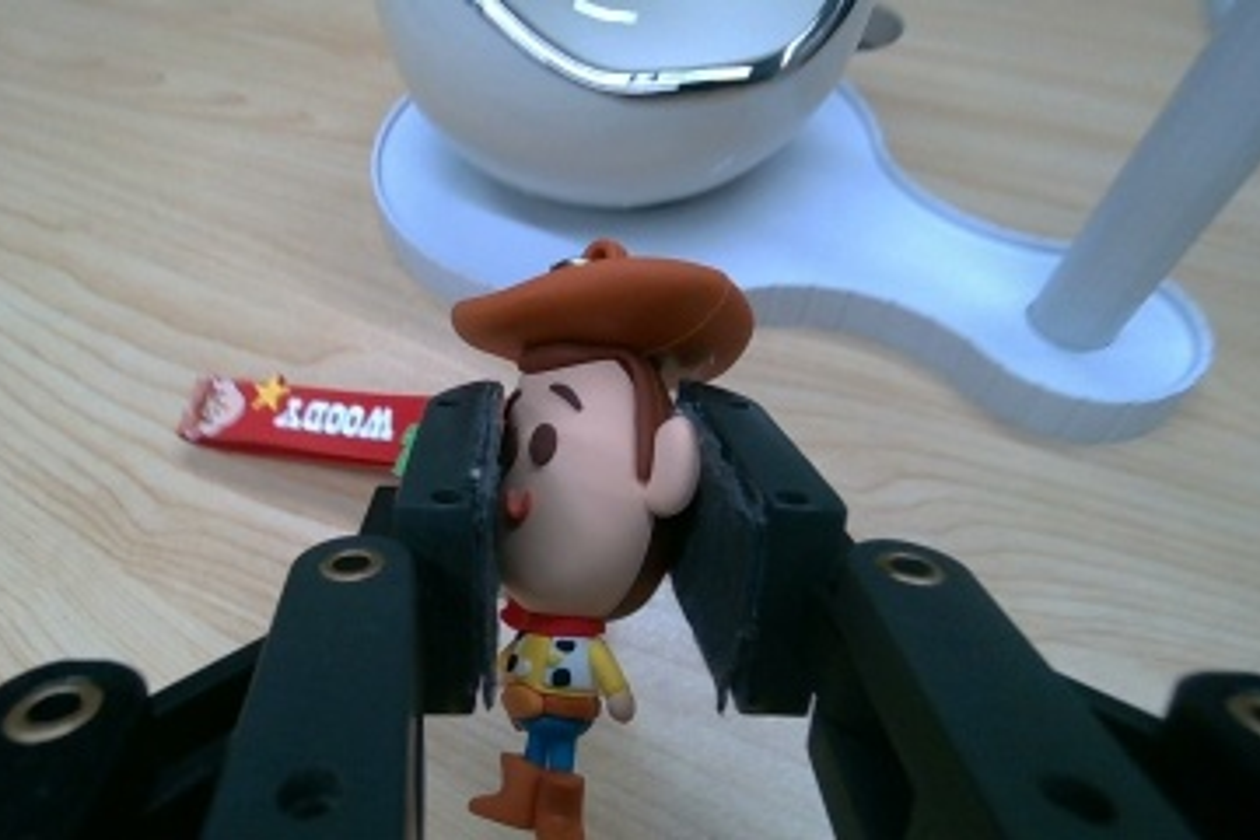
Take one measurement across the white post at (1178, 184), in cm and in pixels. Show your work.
Real span: about 1.9 cm
Endpoints: (1135, 155), (1216, 210)
Span in the image = sqrt((1216 - 1135)^2 + (210 - 155)^2) = 98 px
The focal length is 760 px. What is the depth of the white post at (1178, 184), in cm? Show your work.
Depth = focal length * real span / span in the image = 760 * 1.9 / 98 = 14.7 cm
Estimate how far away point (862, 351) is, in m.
0.208
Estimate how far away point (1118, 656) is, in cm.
15.4
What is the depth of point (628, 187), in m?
0.200
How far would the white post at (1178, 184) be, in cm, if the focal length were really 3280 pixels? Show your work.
Depth = focal length * real span / span in the image = 3280 * 1.9 / 98 = 63.6 cm
